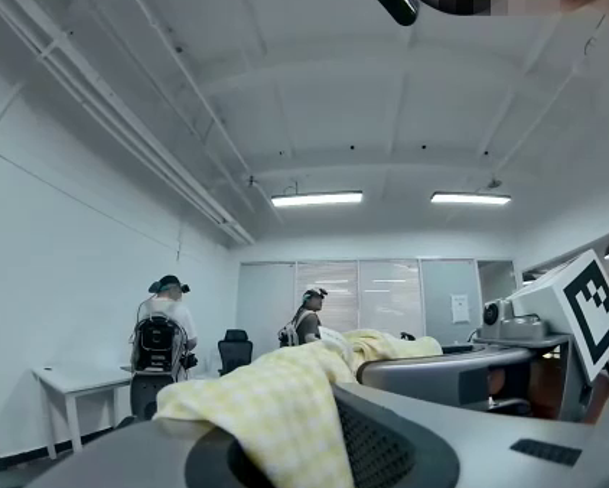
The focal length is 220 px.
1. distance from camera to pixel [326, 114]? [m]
Around 2.511 meters.
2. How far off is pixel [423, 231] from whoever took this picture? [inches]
Around 138.1 inches.
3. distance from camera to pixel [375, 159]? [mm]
Around 2894 millimeters.
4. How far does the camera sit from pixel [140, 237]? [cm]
Around 203.5 centimeters.
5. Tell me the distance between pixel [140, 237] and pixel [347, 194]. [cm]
Around 236.1 centimeters.
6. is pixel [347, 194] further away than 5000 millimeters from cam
No.
